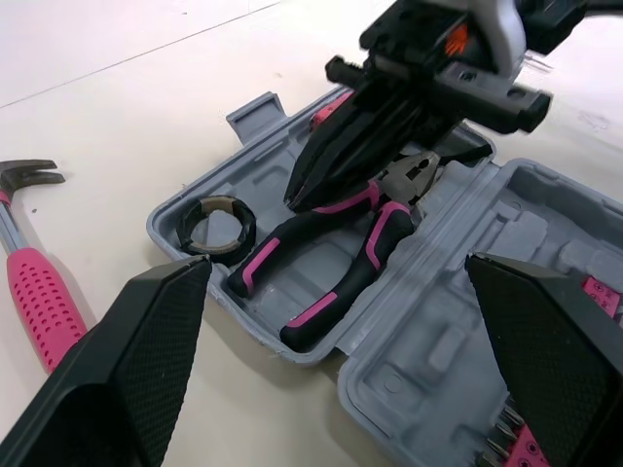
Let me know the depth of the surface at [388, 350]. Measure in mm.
173 mm
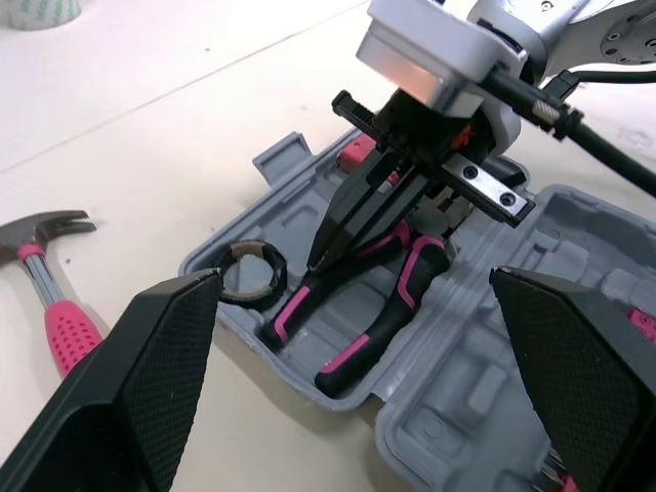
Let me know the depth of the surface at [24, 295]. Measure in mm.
238 mm
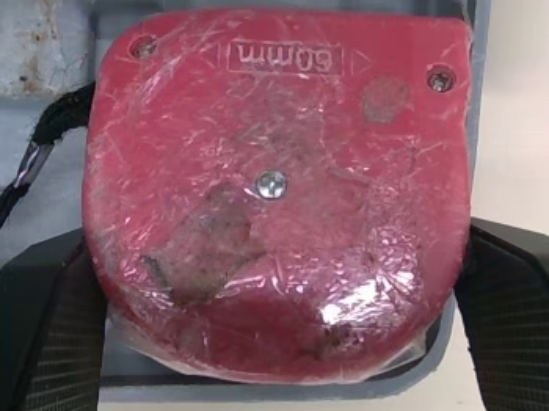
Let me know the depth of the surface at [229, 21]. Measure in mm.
92 mm
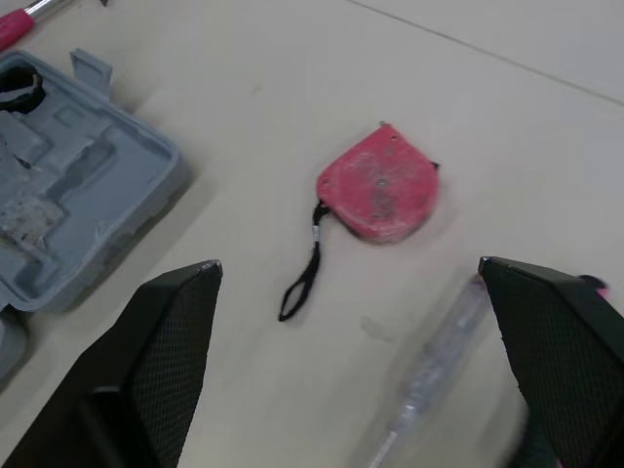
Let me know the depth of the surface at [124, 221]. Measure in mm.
208 mm
